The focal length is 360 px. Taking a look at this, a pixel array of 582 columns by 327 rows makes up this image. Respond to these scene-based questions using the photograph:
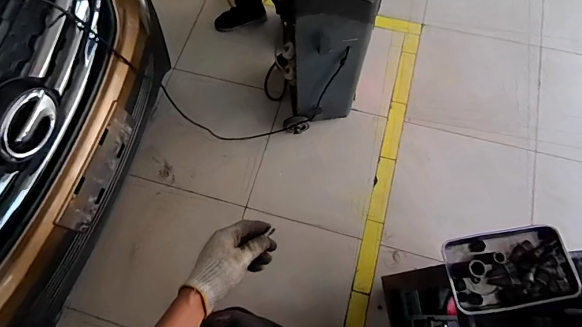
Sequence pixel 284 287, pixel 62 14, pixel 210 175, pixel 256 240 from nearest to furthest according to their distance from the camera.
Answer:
pixel 256 240 → pixel 62 14 → pixel 284 287 → pixel 210 175

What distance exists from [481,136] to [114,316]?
5.903ft

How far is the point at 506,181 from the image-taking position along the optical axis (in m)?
1.705

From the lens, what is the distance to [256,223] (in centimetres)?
57.3

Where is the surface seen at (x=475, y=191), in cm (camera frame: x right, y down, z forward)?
(86.4, 13.2, 172.3)

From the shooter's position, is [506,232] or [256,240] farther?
[506,232]

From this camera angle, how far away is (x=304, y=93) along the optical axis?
1.418 meters

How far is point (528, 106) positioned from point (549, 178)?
1.154 ft

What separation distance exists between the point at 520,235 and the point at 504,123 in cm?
123.4

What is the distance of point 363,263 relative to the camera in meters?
1.472

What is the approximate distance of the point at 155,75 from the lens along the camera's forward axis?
49.49 inches

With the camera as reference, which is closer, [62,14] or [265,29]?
[62,14]

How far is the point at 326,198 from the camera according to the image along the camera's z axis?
162.1cm

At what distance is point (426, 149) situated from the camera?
1.722m

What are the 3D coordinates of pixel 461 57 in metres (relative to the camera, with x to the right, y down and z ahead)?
(0.867, -0.540, 1.859)

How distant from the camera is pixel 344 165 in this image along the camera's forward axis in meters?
1.602

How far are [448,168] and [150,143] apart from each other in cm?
139.6

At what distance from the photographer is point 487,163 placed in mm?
1726

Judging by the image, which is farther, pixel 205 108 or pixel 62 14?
pixel 205 108

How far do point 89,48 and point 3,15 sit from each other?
192 millimetres

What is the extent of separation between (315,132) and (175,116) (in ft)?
2.092

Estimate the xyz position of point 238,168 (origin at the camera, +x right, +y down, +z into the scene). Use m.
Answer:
(-0.245, 0.023, 1.676)

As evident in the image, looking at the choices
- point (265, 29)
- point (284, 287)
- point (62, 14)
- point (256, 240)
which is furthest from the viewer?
point (265, 29)
